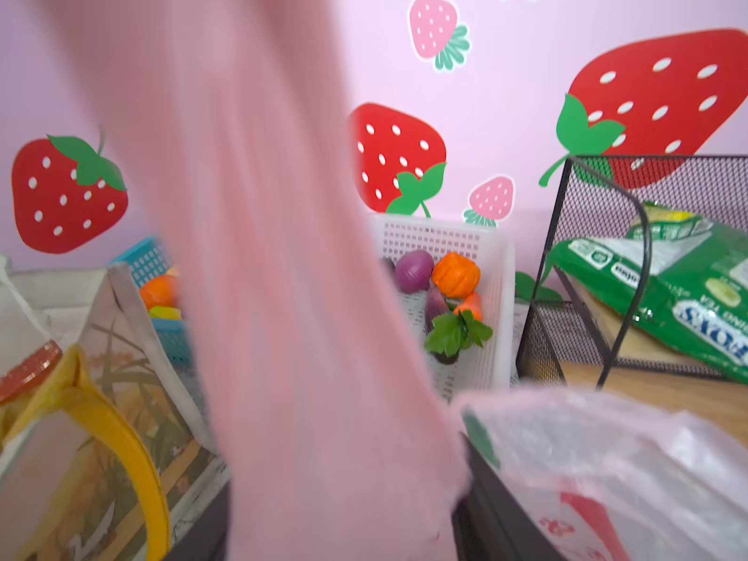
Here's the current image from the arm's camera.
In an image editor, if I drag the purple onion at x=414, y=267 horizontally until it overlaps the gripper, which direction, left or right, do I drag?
left
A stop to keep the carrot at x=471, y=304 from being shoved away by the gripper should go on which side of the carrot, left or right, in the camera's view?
right
